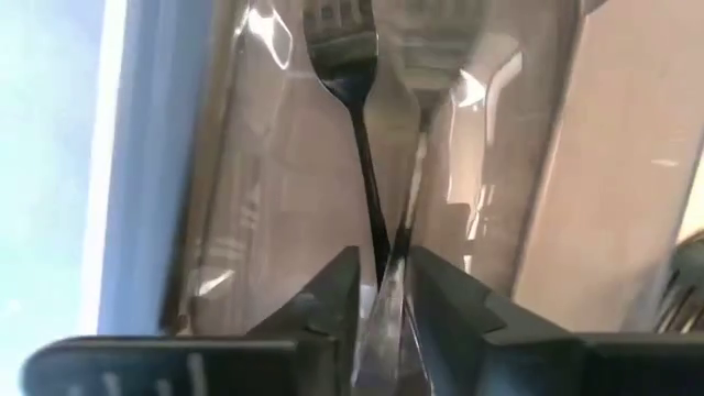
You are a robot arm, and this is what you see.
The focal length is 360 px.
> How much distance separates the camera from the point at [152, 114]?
about 12 cm
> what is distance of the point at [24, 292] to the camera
about 14 cm
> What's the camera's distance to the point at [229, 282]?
about 13 cm
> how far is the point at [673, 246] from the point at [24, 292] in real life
about 24 cm
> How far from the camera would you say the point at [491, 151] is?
about 12 cm
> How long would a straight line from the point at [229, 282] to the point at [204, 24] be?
about 9 cm
